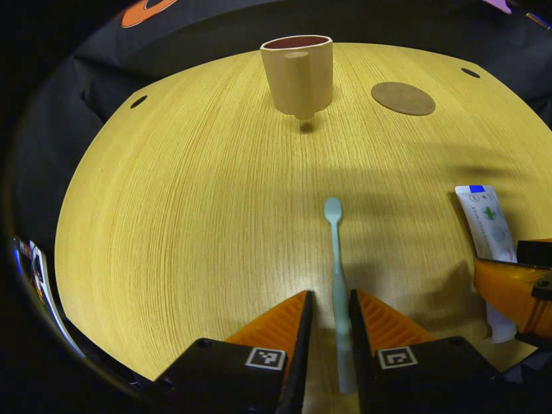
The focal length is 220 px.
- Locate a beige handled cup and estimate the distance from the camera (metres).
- (297,72), 0.137 metres
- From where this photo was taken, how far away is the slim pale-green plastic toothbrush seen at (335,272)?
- 0.132 metres or so.
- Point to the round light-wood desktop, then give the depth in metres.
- (188,219), 0.181 metres
